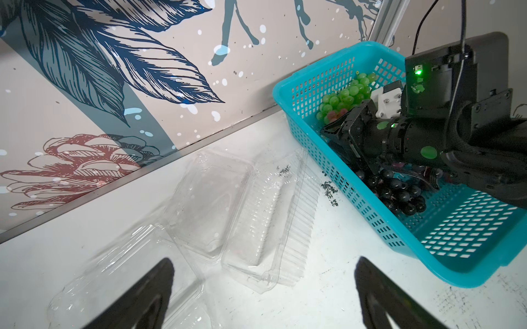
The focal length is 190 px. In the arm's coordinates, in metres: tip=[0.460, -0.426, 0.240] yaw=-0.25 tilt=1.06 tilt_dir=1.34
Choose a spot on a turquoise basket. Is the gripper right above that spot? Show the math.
Turquoise basket: pixel (467, 237)
Spot straight below the gripper: (269, 284)
Offset right in the image ≈ 0.250 m
Offset up in the image ≈ 0.042 m
Image right, in the arm's axes = (cos(yaw), sin(yaw)) = (cos(-0.25), sin(-0.25)) = (0.969, -0.247)
Image up, in the arm's axes = (-sin(yaw), cos(yaw)) = (0.247, 0.969)
Move = offset right × image right + offset up × image up = 0.250 × (0.969, -0.247) + 0.042 × (0.247, 0.969) = (0.253, -0.021) m
Goal = tip + move = (0.460, -0.426) + (0.253, -0.021) = (0.713, -0.447) m
Distance to move = √(0.253² + (-0.021)²) = 0.254 m
Lined up (within 0.02 m)? 0.254 ≥ 0.02, so no
